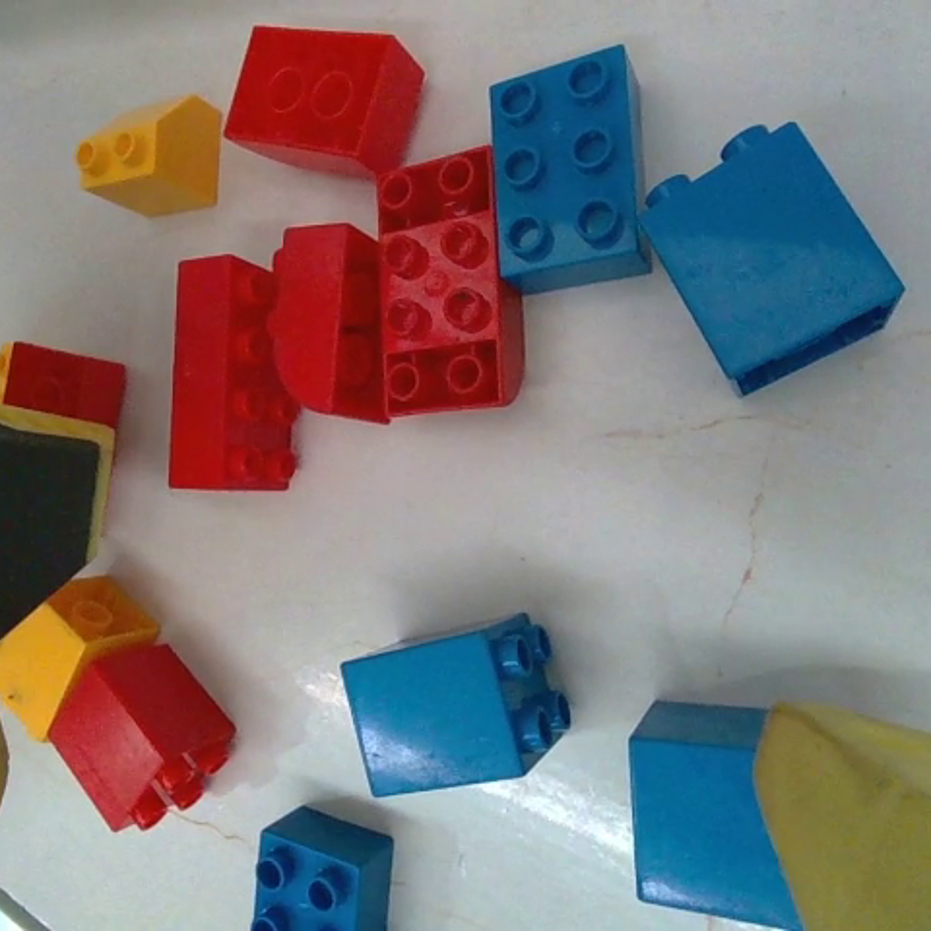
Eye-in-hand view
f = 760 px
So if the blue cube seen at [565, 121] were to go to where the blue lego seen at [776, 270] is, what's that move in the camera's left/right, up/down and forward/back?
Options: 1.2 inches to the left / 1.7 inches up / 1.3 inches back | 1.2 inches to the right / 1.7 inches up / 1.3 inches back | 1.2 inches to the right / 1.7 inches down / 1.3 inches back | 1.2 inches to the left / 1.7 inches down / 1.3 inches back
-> 1.2 inches to the right / 1.7 inches down / 1.3 inches back
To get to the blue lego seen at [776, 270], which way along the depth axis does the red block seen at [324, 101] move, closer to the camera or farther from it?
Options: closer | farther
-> closer
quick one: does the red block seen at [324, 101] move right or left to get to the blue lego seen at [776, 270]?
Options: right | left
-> right
